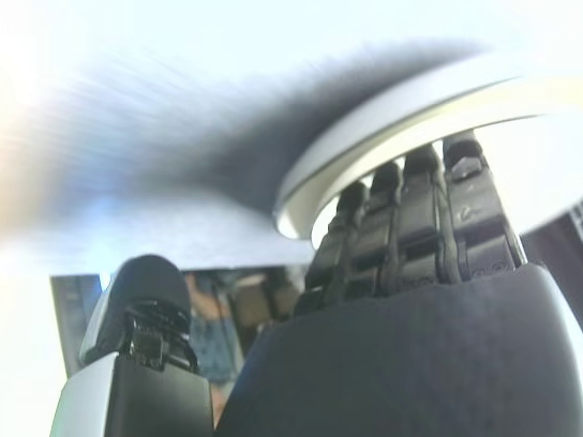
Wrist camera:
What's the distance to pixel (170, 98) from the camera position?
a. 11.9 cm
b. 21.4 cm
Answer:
a.
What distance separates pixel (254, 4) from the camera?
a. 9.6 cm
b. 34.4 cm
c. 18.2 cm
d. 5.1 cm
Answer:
a.
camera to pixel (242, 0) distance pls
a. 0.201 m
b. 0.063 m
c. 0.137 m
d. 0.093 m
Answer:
d.
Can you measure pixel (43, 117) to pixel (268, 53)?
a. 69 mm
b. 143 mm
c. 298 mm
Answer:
a.
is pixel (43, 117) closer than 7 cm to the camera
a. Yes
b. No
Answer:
b.
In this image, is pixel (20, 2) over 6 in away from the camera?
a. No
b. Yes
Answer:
a.
